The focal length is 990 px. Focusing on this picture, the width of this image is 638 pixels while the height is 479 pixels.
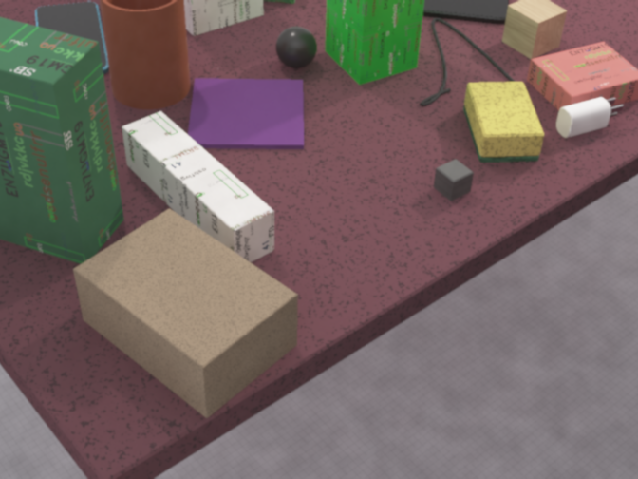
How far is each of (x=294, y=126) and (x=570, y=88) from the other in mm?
276

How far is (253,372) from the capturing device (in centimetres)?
72.4

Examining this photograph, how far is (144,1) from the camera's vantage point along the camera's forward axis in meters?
0.981

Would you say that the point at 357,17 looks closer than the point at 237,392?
No

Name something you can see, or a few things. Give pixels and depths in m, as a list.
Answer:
- box (198,186): 0.824 m
- ball (296,47): 1.008 m
- block (453,180): 0.872 m

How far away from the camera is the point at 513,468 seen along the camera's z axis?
5.014 ft

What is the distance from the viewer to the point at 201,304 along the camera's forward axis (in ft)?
2.327

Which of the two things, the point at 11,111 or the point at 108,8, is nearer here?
the point at 11,111

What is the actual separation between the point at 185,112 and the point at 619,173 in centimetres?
42.3

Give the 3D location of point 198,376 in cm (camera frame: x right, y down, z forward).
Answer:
(-8.2, 9.4, 67.9)

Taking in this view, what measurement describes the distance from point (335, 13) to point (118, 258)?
0.403 meters

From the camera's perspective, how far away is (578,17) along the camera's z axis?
1133 millimetres

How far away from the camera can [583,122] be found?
950 millimetres

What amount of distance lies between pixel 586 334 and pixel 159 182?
1.084 m

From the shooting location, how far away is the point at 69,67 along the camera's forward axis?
71.1 centimetres

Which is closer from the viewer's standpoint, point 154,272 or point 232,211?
point 154,272

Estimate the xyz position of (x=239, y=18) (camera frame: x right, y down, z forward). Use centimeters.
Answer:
(-8.8, -24.4, 110.0)

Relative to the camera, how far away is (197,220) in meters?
0.834
